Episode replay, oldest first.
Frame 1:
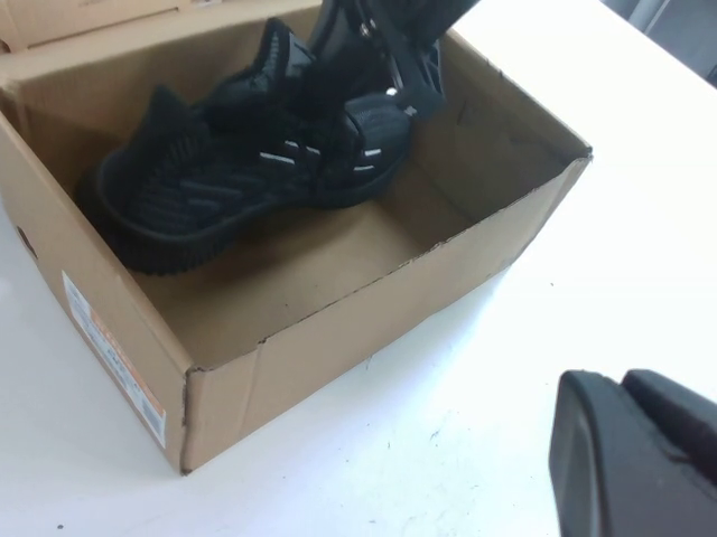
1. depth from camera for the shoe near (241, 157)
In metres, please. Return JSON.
{"value_m": 0.426}
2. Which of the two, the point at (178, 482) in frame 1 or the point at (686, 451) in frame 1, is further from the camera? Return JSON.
{"value": "point at (178, 482) in frame 1"}
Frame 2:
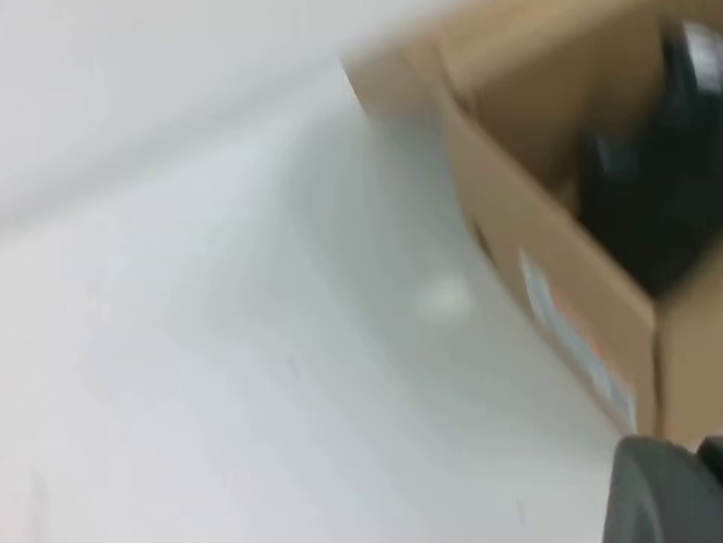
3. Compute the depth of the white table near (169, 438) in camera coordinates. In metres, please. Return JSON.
{"value_m": 0.588}
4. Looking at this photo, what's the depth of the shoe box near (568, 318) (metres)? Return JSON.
{"value_m": 0.503}
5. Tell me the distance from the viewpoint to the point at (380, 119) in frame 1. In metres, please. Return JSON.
{"value_m": 0.453}
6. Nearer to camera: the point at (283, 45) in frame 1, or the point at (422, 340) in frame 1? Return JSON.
{"value": "point at (283, 45) in frame 1"}
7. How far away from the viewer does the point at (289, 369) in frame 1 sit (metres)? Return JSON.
{"value_m": 0.370}
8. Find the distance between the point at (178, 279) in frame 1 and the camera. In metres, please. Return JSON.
{"value_m": 0.472}
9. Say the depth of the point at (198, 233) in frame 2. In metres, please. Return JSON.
{"value_m": 0.717}
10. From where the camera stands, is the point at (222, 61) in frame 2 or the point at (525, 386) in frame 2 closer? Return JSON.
{"value": "point at (525, 386) in frame 2"}
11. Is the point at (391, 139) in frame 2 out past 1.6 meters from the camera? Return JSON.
{"value": false}
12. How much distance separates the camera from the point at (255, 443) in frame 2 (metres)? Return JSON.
{"value_m": 0.569}
